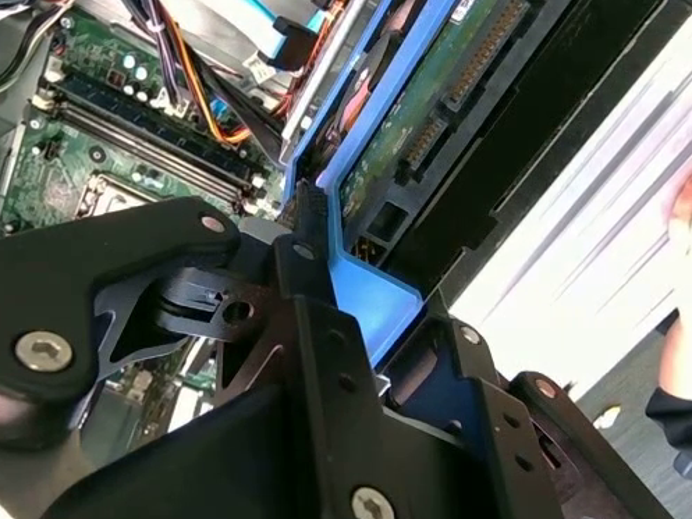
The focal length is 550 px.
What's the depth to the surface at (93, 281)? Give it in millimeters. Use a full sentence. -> The z-distance from the camera to the surface at (93, 281) is 78 mm.
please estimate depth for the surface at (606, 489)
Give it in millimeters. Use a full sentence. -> The range from the camera to the surface at (606, 489) is 95 mm.
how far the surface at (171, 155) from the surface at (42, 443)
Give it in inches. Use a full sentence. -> A straight line from the surface at (171, 155) to the surface at (42, 443) would be 13.2 in long.
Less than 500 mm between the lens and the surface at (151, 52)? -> Yes
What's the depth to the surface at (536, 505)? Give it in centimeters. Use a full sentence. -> The camera is separated from the surface at (536, 505) by 7.7 cm.
